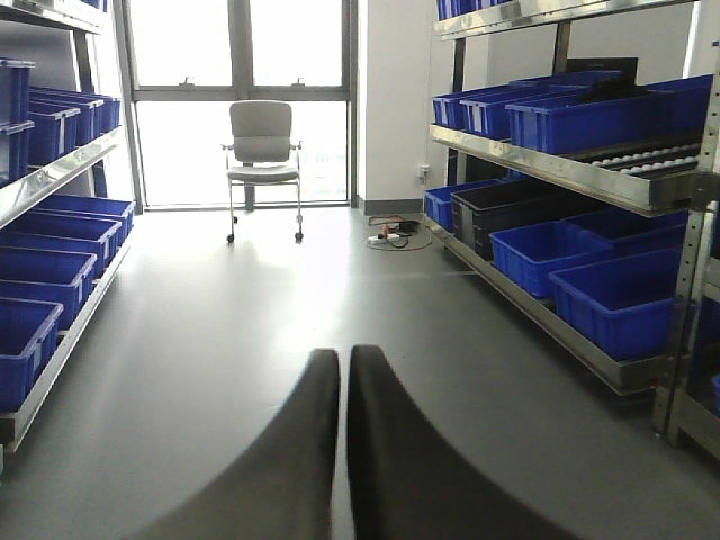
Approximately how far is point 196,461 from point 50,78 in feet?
7.287

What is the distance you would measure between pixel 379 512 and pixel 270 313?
97.84 inches

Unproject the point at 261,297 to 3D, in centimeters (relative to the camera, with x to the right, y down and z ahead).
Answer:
(-41.9, 25.4, 268.8)

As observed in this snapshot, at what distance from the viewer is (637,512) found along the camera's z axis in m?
1.359

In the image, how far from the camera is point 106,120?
2.479 meters

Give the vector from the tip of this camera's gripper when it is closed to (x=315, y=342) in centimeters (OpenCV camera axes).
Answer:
(-13.1, 36.3, 211.8)

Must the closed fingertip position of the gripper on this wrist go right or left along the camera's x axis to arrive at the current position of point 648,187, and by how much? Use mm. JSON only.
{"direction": "right", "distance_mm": 793}

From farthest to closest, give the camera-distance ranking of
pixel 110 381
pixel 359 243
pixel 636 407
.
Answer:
1. pixel 359 243
2. pixel 110 381
3. pixel 636 407

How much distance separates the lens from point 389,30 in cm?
387.3

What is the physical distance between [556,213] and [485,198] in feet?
1.166

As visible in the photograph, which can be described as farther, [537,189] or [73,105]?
[537,189]

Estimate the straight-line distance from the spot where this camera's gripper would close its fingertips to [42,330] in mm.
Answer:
1628

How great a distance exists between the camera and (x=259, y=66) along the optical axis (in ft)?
13.904

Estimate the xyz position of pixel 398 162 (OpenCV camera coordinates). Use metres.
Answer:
(0.379, -0.618, 4.139)

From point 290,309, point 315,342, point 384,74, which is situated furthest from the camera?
point 384,74

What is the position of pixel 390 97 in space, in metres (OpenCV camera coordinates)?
(0.309, -1.067, 4.004)

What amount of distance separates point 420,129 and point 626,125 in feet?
7.492

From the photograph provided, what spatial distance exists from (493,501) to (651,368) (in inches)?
71.49

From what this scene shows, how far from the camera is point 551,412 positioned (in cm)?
176.3

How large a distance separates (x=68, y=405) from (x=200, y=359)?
46.4 cm

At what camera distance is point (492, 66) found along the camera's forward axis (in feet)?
13.229

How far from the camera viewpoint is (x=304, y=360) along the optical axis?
2.095 meters

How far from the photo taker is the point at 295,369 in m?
2.029

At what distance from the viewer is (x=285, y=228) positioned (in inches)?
150.99

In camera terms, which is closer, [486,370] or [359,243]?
[486,370]

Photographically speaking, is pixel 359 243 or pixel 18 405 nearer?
pixel 18 405

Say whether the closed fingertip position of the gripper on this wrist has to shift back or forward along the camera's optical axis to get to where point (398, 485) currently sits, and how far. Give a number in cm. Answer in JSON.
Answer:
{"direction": "back", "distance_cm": 5.2}
